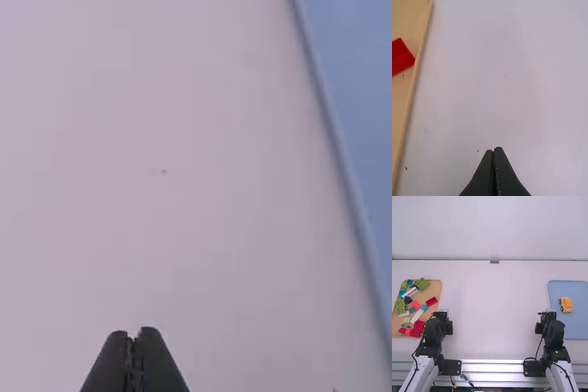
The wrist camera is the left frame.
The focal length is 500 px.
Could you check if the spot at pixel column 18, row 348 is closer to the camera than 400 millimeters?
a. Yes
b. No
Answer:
a
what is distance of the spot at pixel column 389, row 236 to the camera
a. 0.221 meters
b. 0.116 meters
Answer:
a
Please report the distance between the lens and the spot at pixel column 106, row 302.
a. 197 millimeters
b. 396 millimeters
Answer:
a
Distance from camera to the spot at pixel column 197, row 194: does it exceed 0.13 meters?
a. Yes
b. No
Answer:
a
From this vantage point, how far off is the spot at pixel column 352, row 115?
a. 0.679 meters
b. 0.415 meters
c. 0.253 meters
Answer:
c
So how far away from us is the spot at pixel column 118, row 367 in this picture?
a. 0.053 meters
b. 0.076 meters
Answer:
b
